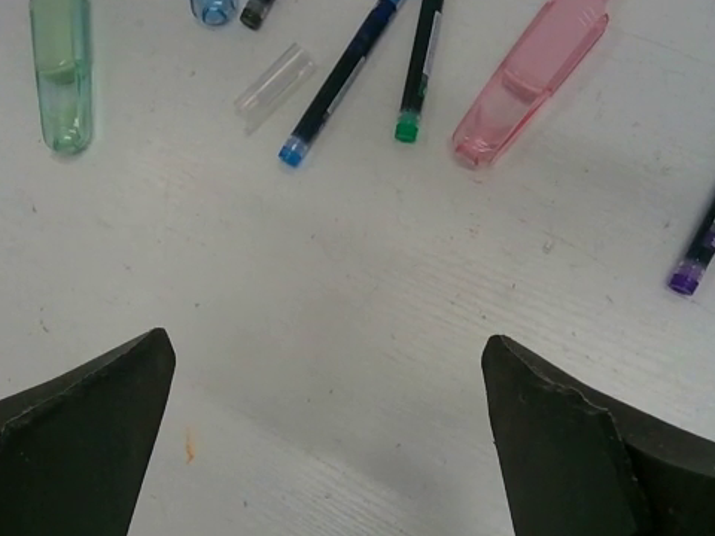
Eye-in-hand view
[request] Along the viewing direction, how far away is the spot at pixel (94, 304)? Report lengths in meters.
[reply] Maybe 0.262 m.
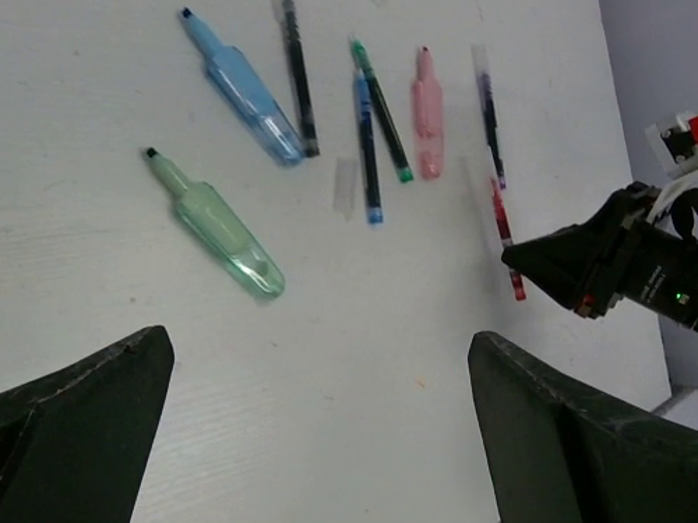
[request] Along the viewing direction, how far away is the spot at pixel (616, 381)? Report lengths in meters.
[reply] Maybe 0.632 m.
